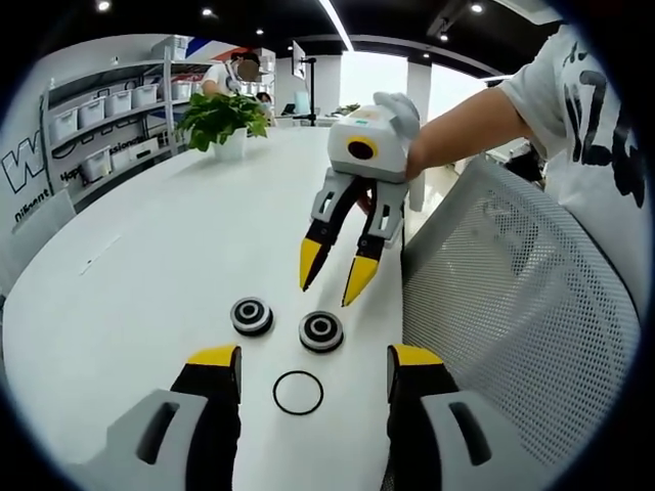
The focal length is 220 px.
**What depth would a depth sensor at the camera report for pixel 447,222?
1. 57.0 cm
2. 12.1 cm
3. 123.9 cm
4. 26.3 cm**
4

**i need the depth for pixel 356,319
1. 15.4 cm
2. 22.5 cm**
2

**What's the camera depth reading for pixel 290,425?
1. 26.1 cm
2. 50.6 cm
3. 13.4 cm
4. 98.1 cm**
3

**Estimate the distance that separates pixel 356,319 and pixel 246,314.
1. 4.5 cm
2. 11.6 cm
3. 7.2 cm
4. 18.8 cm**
2

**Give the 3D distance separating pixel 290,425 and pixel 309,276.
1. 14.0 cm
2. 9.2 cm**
1

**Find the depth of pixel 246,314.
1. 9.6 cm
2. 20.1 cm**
2

